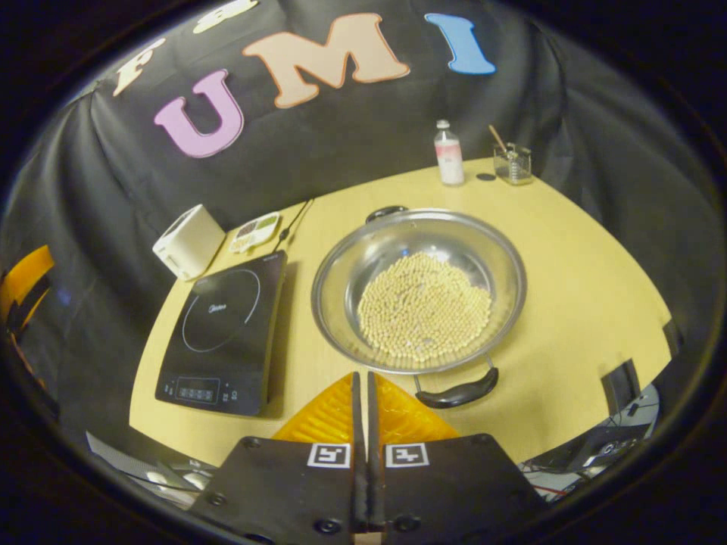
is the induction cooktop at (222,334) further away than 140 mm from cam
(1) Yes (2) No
(1)

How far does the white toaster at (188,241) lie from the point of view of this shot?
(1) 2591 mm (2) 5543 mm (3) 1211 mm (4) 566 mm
(4)

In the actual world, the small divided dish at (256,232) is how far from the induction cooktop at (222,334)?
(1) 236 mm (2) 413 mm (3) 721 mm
(2)

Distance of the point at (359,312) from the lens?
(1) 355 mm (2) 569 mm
(1)

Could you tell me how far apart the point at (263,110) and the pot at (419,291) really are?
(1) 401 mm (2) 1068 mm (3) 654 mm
(3)

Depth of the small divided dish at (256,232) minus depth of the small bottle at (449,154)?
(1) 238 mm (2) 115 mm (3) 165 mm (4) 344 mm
(3)

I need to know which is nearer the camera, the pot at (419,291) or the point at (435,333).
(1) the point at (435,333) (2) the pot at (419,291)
(1)

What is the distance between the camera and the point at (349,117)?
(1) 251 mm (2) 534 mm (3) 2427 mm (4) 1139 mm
(2)

